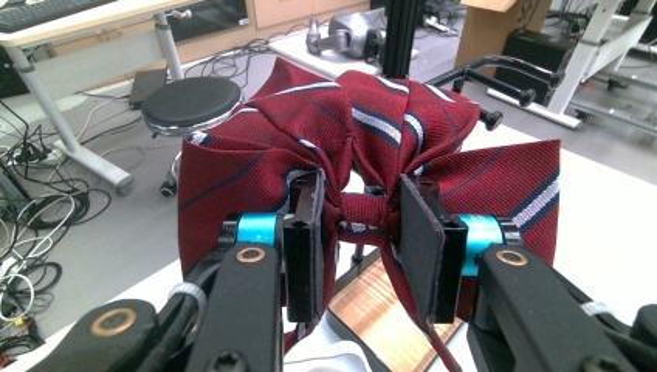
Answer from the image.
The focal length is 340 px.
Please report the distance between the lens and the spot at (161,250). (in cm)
115
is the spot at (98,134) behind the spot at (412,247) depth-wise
Yes
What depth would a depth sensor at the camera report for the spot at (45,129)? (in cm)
160
